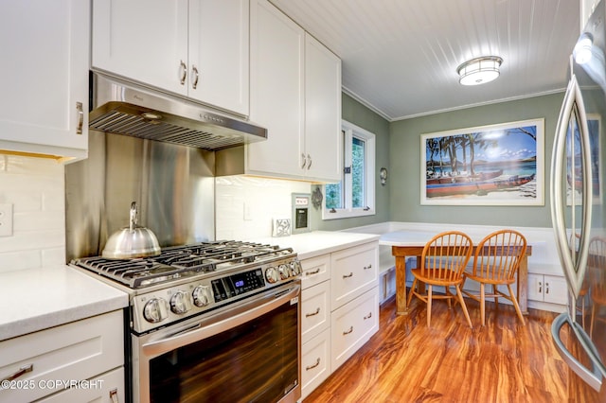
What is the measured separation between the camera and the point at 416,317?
301 cm

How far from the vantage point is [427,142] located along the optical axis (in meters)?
4.05

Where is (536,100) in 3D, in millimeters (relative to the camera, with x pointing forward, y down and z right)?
(3400, -1146, 2653)

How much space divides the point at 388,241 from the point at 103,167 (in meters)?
2.53

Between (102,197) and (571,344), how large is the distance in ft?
6.64

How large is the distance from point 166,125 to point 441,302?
3439mm

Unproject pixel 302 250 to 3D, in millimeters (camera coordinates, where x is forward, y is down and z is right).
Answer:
(1730, 282, -3)

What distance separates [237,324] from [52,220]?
91 cm

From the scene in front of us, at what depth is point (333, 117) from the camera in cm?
242

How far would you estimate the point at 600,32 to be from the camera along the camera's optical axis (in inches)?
33.0

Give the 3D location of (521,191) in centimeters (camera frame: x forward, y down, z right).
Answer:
(348, -12, 254)

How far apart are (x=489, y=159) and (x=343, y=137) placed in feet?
6.06

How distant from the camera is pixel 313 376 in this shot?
1.76 m

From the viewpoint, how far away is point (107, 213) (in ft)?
4.71

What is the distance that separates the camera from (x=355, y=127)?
341cm

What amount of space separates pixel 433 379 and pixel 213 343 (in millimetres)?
1603

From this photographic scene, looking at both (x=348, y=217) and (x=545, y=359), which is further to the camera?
(x=348, y=217)

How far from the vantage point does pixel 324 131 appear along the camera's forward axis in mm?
2309

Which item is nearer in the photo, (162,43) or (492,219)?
(162,43)

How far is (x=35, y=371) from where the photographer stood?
2.50 feet

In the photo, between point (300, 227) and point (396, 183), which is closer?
point (300, 227)

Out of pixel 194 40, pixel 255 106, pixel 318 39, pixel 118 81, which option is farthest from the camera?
pixel 318 39

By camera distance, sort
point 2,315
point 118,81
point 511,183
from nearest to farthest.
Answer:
point 2,315
point 118,81
point 511,183
